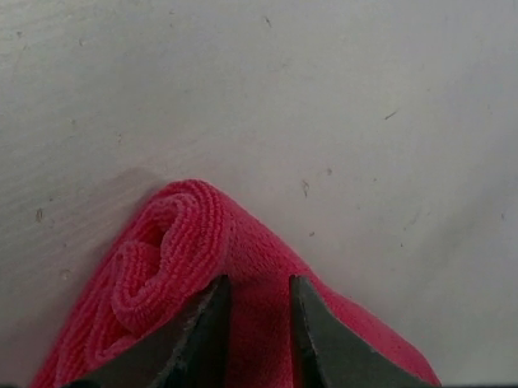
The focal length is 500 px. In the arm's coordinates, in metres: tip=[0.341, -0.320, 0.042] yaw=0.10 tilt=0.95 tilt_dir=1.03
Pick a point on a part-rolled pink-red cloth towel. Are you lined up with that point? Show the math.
Part-rolled pink-red cloth towel: pixel (192, 234)
Spot straight below the gripper: (254, 279)
Error right in the image ≈ -0.019 m
Error up in the image ≈ 0.016 m
Image right, in the arm's axes = (cos(yaw), sin(yaw)) = (cos(0.10), sin(0.10)) = (0.995, 0.100)
Image up, in the arm's axes = (-sin(yaw), cos(yaw)) = (-0.100, 0.995)
Move = error right × image right + error up × image up = -0.019 × (0.995, 0.100) + 0.016 × (-0.100, 0.995) = (-0.021, 0.014) m
Goal = tip + move = (0.341, -0.320) + (-0.021, 0.014) = (0.320, -0.306) m
Distance to move = √((-0.021)² + 0.014²) = 0.025 m
Lined up (within 0.02 m)? 0.025 ≥ 0.02, so no
